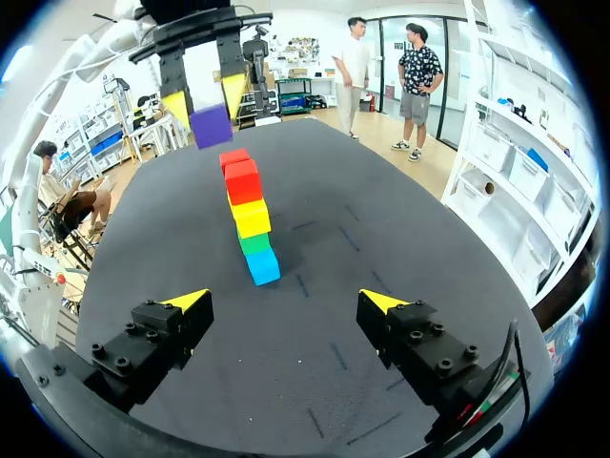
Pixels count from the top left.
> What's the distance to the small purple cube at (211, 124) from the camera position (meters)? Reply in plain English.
The depth of the small purple cube at (211, 124) is 0.138 meters.
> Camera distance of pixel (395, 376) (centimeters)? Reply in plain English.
Pixel (395, 376) appears at a camera distance of 12.8 centimeters.
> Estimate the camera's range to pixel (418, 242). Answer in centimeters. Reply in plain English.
The estimated depth of pixel (418, 242) from the camera is 23.8 centimeters.
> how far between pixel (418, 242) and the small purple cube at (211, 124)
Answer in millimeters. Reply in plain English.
The vector from pixel (418, 242) to the small purple cube at (211, 124) has a length of 279 millimeters.
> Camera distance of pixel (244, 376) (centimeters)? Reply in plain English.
The distance from the camera to pixel (244, 376) is 14.4 centimeters.
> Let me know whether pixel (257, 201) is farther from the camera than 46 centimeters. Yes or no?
no
